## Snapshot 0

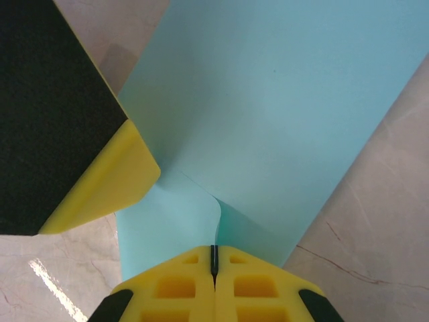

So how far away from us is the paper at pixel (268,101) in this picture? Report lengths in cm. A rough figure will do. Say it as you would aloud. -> nine centimetres
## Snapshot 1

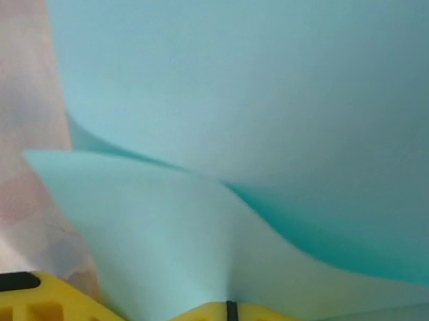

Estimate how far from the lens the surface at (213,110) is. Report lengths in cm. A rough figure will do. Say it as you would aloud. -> eight centimetres
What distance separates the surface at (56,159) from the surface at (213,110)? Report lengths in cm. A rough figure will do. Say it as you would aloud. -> five centimetres
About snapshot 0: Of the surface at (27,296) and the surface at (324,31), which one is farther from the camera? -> the surface at (27,296)
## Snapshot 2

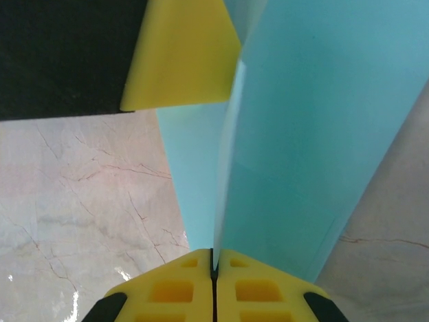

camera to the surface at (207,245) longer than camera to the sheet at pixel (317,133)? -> yes
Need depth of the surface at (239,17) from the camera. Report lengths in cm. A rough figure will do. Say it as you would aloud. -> ten centimetres
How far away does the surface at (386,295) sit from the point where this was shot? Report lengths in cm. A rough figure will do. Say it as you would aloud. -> eight centimetres
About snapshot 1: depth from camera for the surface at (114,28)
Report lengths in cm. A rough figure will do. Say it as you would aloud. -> eight centimetres
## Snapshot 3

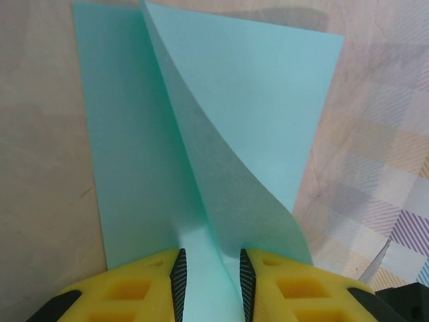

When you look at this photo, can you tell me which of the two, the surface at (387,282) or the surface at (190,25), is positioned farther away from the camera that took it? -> the surface at (387,282)
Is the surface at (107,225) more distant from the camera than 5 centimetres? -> yes
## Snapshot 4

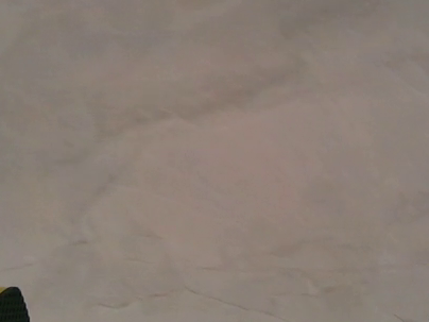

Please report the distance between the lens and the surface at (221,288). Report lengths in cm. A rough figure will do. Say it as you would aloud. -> twenty-eight centimetres
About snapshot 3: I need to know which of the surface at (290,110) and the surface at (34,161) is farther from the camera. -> the surface at (290,110)
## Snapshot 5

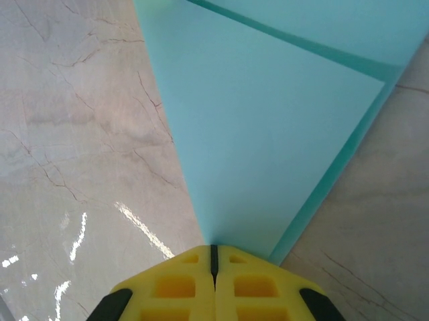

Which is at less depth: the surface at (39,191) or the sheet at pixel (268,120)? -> the sheet at pixel (268,120)
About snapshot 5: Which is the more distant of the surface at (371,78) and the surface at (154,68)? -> the surface at (154,68)
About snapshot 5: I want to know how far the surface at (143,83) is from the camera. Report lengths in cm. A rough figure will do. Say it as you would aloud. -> ten centimetres
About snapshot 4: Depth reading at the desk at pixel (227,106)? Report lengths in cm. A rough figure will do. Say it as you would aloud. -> twenty-nine centimetres
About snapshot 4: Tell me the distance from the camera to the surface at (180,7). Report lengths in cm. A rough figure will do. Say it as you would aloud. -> thirty-one centimetres
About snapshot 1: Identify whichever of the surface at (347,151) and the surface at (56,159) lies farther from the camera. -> the surface at (56,159)
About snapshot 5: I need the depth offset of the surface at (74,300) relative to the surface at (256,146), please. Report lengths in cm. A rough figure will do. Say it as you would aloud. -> eight centimetres
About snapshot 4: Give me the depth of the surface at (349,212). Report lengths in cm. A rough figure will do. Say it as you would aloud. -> twenty-six centimetres
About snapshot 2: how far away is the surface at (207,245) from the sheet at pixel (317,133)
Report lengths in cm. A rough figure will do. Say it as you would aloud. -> six centimetres
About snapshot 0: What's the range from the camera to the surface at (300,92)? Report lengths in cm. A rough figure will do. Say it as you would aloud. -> nine centimetres
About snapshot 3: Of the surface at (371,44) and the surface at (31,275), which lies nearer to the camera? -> the surface at (31,275)
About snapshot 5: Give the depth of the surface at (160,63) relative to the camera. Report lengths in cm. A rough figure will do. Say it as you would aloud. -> ten centimetres
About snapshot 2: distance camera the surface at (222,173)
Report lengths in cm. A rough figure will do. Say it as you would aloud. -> eleven centimetres
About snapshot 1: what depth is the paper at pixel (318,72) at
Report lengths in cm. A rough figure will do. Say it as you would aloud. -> six centimetres
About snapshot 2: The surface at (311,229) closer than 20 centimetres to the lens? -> yes
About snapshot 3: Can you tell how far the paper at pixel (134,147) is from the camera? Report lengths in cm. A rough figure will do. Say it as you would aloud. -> seven centimetres
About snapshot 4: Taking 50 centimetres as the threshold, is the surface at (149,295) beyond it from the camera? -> no
